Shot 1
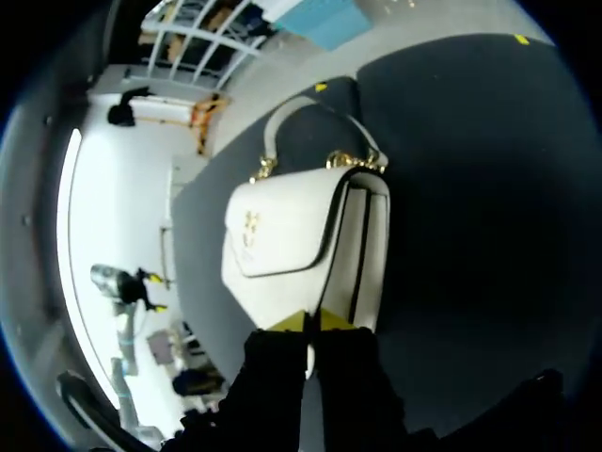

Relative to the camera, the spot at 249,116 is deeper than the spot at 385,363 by 169.7 cm.
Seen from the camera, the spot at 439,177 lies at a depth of 12.3 cm.
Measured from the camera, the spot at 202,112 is 249.0 cm away.
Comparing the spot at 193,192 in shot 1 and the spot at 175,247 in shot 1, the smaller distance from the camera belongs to the spot at 193,192 in shot 1.
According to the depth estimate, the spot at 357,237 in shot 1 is 13.8 cm from the camera.
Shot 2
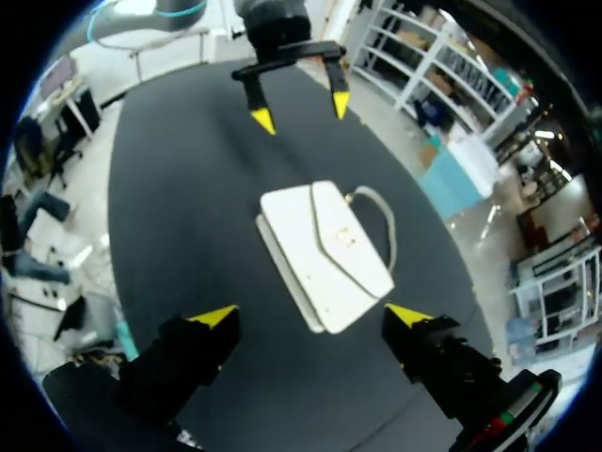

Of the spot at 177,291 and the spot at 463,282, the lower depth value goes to the spot at 177,291.
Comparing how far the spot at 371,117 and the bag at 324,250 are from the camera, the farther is the spot at 371,117.
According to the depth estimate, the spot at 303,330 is 26.0 cm from the camera.
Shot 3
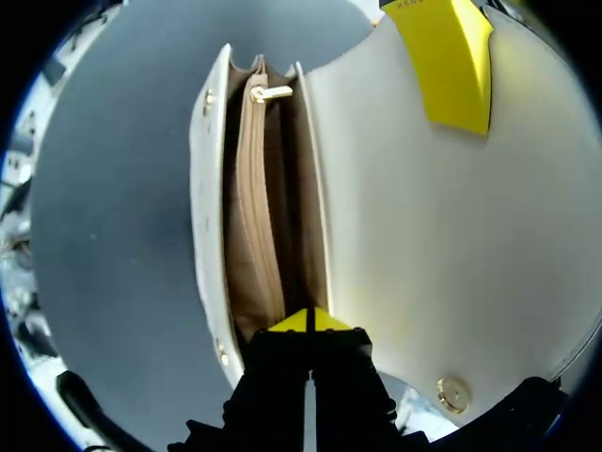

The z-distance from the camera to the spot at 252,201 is 10.4 cm.
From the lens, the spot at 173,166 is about 15.1 cm away.
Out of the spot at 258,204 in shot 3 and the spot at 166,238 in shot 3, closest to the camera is the spot at 258,204 in shot 3.
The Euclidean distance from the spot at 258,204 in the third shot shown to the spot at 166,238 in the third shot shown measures 11.4 cm.
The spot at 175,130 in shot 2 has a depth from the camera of 33.6 cm.
